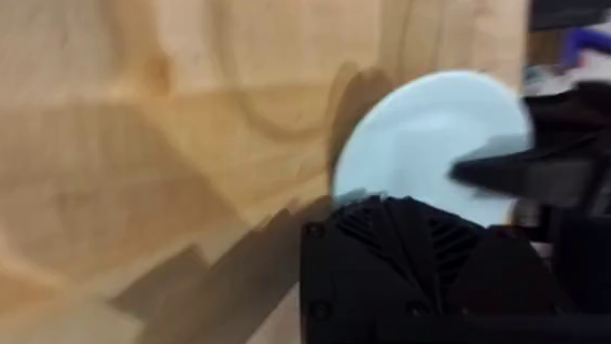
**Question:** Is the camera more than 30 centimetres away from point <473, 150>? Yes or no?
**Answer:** no

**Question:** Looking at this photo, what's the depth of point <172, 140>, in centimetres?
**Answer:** Its depth is about 11.6 centimetres.

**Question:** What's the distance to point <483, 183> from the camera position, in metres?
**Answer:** The depth is 0.235 metres.

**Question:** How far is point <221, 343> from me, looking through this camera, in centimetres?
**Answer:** The depth is 14.4 centimetres.

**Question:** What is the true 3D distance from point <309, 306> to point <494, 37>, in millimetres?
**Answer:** approx 461 millimetres

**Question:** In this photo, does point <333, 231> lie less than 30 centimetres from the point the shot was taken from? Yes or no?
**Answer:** yes

